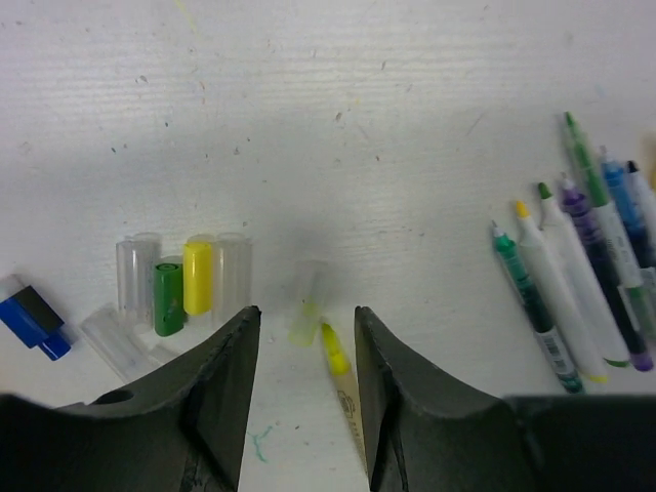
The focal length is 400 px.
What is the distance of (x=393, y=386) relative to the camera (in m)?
0.08

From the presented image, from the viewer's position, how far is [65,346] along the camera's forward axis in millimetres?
176

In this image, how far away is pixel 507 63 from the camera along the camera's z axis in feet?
0.54

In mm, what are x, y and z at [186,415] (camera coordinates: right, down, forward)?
(-25, 28, 66)

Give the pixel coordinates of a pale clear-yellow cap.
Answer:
[305,303]

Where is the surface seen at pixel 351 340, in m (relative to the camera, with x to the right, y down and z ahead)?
(0.008, 0.045, 0.195)

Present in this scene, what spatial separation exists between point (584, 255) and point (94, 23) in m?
0.23

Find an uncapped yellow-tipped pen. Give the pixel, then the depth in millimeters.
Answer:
(345, 382), 201 millimeters

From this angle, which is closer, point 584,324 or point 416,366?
point 416,366

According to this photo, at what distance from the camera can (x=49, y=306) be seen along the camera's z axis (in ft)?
0.57

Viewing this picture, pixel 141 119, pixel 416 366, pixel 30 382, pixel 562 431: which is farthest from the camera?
pixel 30 382

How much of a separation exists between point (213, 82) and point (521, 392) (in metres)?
0.21

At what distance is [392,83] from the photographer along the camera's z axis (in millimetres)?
163

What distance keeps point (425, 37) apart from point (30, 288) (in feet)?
0.65

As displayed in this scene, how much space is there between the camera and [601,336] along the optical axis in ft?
0.65

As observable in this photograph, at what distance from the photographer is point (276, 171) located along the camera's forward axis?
16.9 centimetres

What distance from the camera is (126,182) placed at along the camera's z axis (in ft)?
0.54

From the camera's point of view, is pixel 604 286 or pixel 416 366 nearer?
pixel 416 366

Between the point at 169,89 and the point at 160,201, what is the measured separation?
0.147 ft
